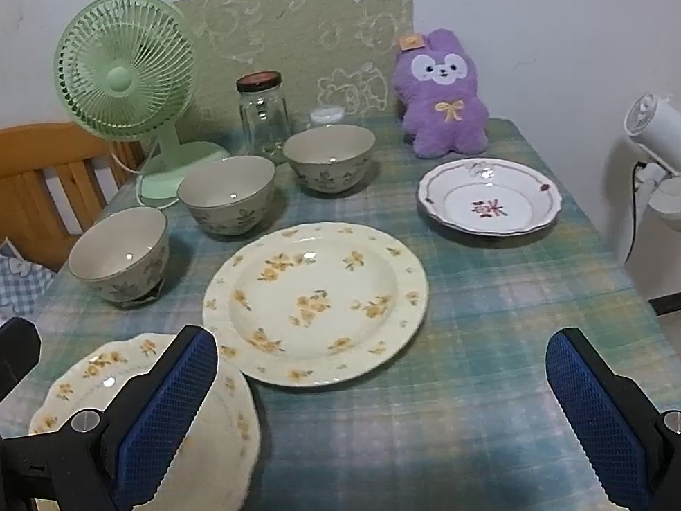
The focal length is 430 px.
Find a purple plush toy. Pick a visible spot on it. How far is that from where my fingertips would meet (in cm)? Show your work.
Where the fingertips would meet: at (384, 329), depth: about 12.9 cm
Purple plush toy: at (435, 76), depth: about 63.4 cm
Ahead = object depth - fingertip depth = 63.4 - 12.9 = 50.5 cm
Right of the fingertips: about 8.4 cm
Down from the fingertips: about -24.6 cm
Total distance = sqrt(ahead^2 + right^2 + down^2) = sqrt(50.5^2 + 8.4^2 + (-24.6)^2) = 56.8 cm
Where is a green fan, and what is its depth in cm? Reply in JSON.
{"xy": [124, 64], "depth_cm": 44.7}
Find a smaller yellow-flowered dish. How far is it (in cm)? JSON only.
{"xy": [315, 305], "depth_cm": 39.7}
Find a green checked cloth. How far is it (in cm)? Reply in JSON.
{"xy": [427, 486], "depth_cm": 24.9}
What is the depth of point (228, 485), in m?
0.229
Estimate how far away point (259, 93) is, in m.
0.600
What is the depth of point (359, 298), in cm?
40.1
